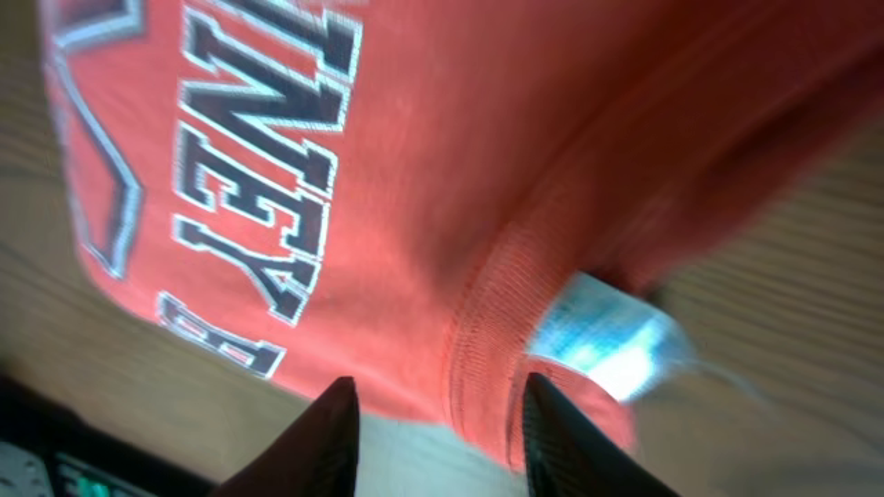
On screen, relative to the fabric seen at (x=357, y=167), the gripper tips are lower.
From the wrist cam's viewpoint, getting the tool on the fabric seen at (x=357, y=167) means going up.
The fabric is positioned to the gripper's left.
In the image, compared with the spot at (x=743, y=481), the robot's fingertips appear higher.
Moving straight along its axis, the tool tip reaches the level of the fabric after 9.8 centimetres.
